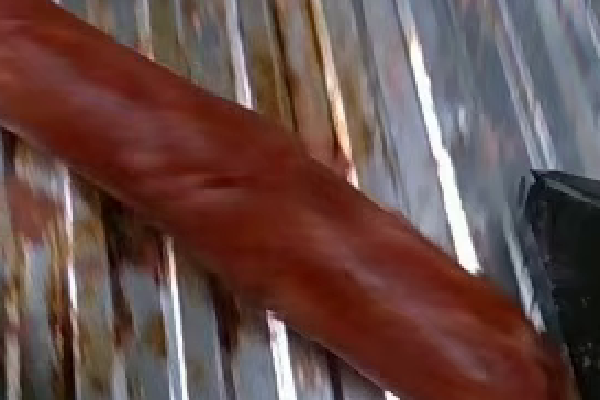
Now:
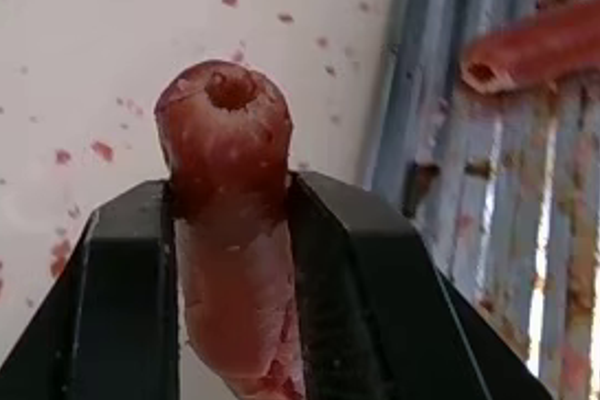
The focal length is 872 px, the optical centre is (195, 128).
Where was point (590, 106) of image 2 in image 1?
out of view
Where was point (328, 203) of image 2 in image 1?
on the gripper
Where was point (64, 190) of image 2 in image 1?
out of view
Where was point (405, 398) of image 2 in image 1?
on the gripper
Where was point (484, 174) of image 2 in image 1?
out of view
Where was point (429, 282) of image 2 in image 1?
on the gripper
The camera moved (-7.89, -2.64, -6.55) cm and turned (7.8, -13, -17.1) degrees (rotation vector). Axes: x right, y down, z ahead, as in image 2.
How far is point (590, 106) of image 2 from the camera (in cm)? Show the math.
Same point in image 1: out of view, so can't triangulate
Depth ≈ 20.8 cm
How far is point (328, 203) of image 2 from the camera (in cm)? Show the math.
Same point in image 1: it moves with the camera, so can't triangulate
Depth ≈ 8.8 cm
